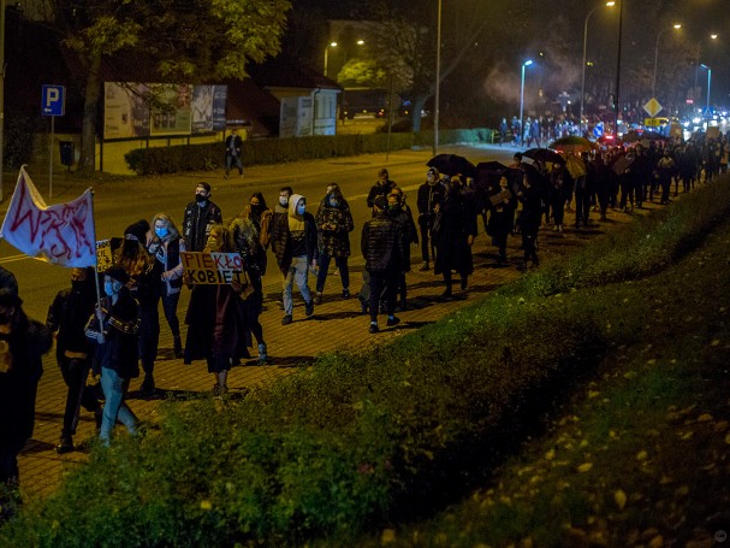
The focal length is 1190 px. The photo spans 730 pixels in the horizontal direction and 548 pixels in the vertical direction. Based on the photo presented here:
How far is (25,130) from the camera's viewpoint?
37.7 meters

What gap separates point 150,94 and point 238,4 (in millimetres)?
4963

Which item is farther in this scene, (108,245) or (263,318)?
(263,318)

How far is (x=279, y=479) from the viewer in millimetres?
6458

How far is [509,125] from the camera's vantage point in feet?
262

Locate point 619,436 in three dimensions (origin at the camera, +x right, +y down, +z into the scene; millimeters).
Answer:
(1593, 1015, 7445)

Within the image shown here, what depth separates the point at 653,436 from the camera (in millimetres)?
7289

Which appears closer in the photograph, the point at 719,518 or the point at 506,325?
the point at 719,518

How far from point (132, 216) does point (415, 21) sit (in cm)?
4488

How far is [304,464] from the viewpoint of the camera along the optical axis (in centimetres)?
651

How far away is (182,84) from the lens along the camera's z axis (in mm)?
38703

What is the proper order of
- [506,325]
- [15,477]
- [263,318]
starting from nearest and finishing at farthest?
1. [15,477]
2. [506,325]
3. [263,318]

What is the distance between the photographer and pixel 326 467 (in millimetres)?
6383

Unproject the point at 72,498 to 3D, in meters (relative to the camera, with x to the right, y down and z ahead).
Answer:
(-1.62, 1.24, 6.63)

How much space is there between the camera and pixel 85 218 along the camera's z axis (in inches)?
367

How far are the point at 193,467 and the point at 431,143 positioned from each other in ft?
191

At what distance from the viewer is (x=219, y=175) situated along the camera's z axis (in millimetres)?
39450

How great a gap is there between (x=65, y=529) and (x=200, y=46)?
31313mm

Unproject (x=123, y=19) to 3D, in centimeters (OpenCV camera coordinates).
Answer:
(-706, -741, 3483)

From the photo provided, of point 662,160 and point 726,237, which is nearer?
point 726,237

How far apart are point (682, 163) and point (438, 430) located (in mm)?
33109

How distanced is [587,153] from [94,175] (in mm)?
15301

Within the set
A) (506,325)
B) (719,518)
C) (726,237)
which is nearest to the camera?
(719,518)
